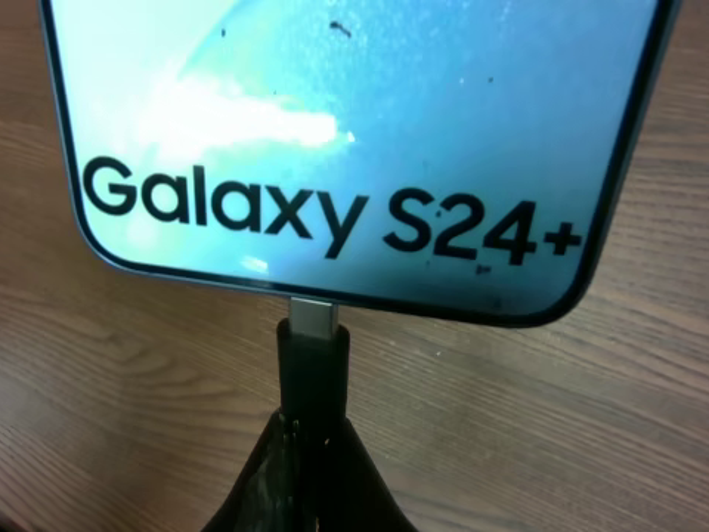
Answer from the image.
Point (302, 265) lies at roughly 0.067 metres from the camera.
Point (600, 312) lies at roughly 0.328 metres from the camera.
Point (703, 373) lies at roughly 0.309 metres from the camera.
Point (473, 427) lies at roughly 0.336 metres from the camera.
